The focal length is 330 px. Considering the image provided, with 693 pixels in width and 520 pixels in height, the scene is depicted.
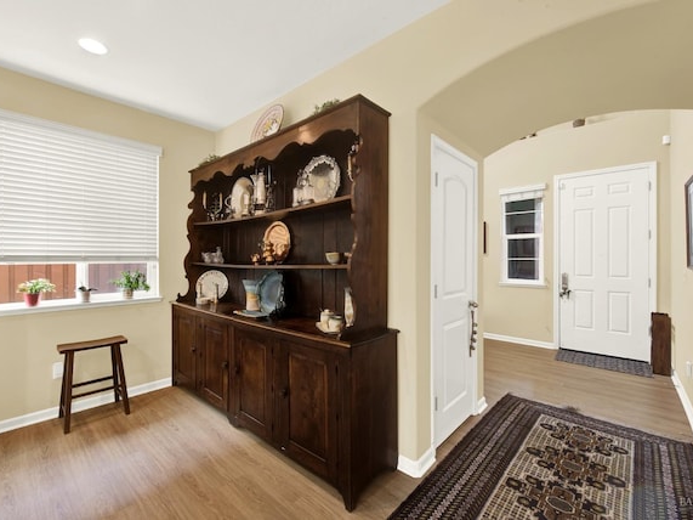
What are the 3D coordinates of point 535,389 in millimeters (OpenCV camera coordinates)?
(1880, 1290, 3344)

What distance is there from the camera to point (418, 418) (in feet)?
6.60

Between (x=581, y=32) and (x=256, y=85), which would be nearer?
(x=581, y=32)

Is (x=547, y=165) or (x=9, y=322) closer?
(x=9, y=322)

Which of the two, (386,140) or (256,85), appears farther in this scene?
(256,85)

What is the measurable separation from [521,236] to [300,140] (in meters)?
4.27

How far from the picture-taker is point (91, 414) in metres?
2.68

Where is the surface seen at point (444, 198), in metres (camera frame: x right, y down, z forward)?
(0.68, -0.43, 2.32)

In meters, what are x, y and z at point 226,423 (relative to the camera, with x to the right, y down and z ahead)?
(-0.97, 1.31, 2.59)

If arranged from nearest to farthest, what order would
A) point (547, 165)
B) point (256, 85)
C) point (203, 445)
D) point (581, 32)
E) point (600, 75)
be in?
point (581, 32) < point (600, 75) < point (203, 445) < point (256, 85) < point (547, 165)

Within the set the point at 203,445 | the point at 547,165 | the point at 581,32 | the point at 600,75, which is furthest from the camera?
the point at 547,165

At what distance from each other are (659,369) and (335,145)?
4340 mm

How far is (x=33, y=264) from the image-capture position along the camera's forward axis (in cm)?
259

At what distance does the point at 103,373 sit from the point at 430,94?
3.50 metres

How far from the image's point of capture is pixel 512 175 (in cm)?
517

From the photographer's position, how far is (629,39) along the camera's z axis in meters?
1.61

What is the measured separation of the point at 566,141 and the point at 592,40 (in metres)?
3.65

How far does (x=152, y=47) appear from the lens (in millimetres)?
2195

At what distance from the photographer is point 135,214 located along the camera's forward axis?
10.2ft

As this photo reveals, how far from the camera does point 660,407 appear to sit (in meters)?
2.96

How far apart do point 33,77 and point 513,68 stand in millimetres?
3511

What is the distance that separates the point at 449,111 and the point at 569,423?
255 cm

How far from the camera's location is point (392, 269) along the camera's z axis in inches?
81.0
